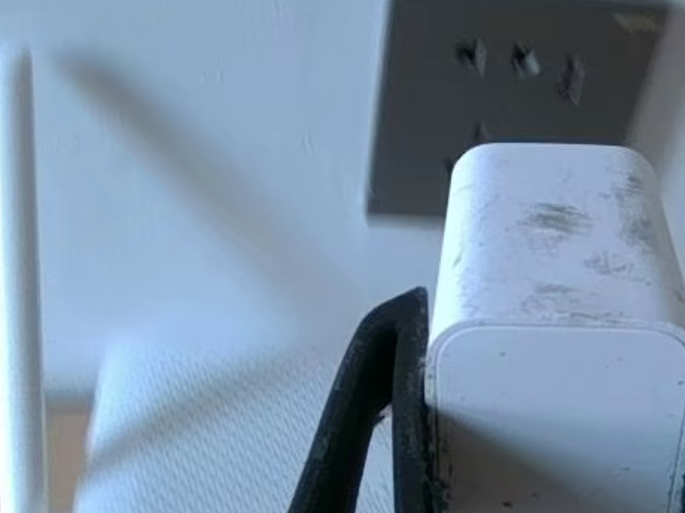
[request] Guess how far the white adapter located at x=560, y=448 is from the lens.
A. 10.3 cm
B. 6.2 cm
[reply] A.
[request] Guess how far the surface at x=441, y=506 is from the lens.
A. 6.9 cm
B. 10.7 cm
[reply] B.
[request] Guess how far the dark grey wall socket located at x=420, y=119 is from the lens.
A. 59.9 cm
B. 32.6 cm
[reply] B.
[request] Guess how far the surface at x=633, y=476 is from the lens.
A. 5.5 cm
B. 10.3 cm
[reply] B.
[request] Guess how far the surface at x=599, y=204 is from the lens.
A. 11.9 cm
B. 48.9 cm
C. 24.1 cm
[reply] A.
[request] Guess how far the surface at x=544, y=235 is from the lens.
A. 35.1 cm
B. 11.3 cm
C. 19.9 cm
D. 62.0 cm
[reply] B.
